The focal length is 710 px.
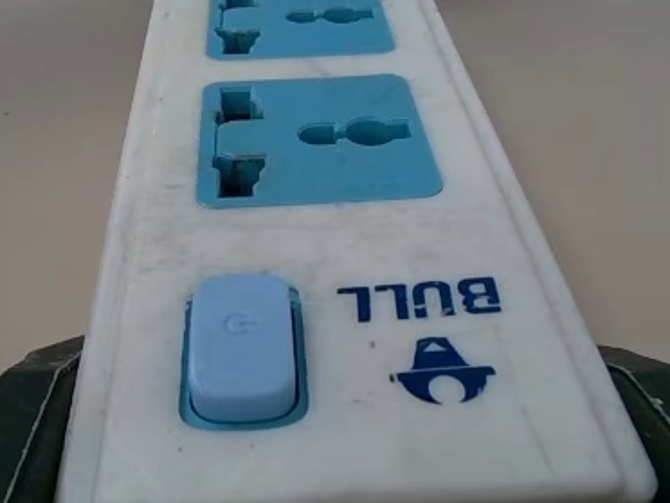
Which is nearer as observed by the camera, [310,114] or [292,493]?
[292,493]

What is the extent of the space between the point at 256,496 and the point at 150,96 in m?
0.073

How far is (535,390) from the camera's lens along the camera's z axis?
69mm

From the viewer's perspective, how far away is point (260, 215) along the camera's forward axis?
0.291ft

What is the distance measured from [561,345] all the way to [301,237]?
0.031 metres

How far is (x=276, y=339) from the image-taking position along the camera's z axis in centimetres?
6.9

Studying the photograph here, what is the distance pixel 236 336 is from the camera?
0.228 ft

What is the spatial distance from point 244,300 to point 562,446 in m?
0.033

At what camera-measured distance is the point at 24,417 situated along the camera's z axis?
65mm

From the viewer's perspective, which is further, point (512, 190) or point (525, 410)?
point (512, 190)

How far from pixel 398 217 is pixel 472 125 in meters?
0.027

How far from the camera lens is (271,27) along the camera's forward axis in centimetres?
13.1

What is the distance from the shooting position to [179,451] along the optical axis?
6.3 centimetres

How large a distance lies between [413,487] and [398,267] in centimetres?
2.7

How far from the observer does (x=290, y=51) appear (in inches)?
4.90

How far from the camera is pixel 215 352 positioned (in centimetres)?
6.8

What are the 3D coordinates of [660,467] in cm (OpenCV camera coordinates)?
(3.0, 2.0, 6.7)

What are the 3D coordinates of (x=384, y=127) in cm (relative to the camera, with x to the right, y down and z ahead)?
(0.7, -1.8, 10.7)

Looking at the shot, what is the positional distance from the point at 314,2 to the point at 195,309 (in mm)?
87

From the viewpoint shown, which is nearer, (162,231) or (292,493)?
(292,493)

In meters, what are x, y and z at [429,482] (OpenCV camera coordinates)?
(0.008, 0.020, 0.062)
